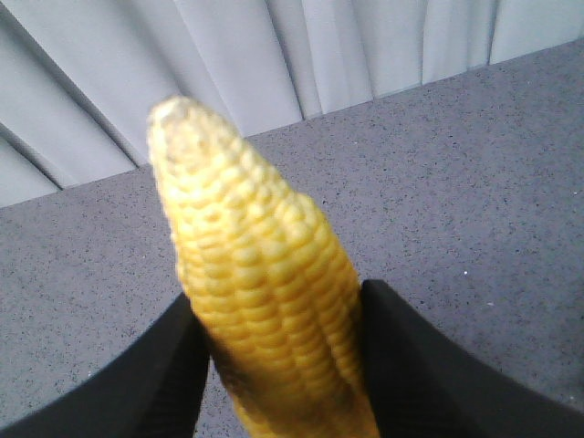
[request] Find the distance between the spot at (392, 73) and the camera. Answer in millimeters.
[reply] 576
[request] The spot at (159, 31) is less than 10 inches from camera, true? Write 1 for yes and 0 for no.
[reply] 0
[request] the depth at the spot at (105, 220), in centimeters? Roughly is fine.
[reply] 61
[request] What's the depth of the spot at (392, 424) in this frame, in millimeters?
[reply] 90
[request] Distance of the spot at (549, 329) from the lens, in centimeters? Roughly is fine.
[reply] 40
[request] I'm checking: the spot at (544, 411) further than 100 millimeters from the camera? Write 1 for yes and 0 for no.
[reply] 0
